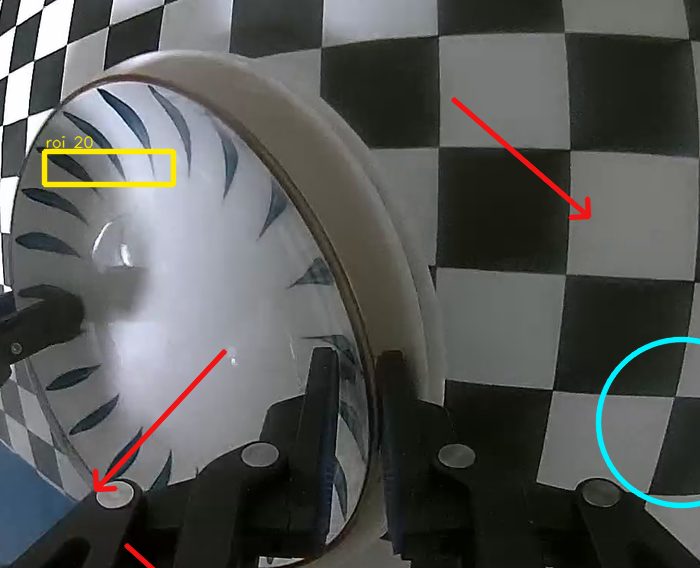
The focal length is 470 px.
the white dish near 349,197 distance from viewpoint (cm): 11.4
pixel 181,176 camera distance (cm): 15.5
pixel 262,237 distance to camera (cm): 14.7
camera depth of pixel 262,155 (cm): 11.4
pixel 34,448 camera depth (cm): 29.6
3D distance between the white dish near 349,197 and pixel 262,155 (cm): 2.4
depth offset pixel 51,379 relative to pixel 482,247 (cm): 3.9
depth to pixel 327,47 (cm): 15.3
